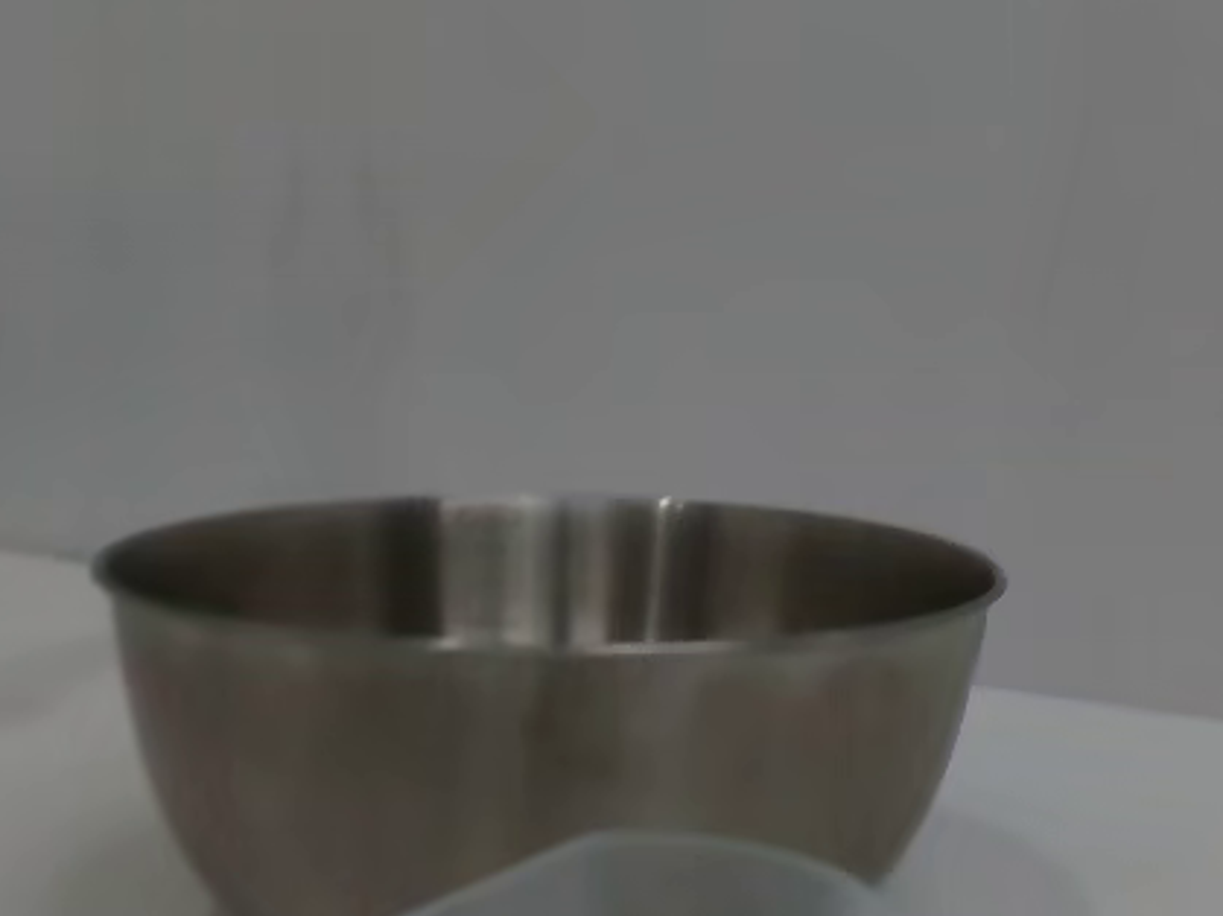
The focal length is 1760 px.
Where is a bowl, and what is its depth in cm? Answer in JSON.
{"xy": [547, 704], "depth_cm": 37.2}
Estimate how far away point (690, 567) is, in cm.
56.8
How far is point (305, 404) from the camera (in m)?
0.83
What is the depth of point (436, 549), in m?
0.56
